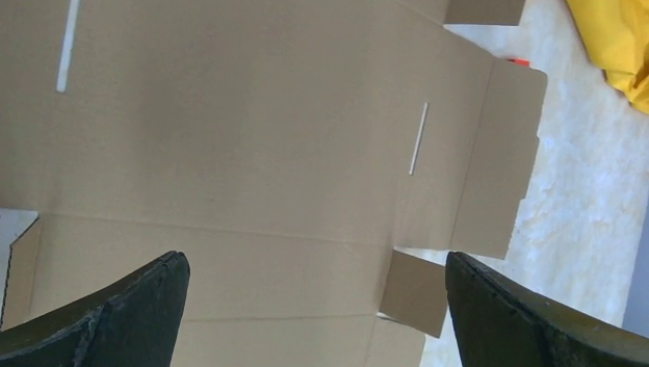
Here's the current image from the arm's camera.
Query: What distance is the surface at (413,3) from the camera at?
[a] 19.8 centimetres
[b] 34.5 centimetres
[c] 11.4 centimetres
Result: b
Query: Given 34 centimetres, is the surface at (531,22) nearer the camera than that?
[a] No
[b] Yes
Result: a
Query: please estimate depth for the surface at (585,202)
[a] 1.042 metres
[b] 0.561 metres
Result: b
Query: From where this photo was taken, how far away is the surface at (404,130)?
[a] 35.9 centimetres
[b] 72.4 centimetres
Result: a
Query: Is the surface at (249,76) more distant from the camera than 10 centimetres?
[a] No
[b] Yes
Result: b
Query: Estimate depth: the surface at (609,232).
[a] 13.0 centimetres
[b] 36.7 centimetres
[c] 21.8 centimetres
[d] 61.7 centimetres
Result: d
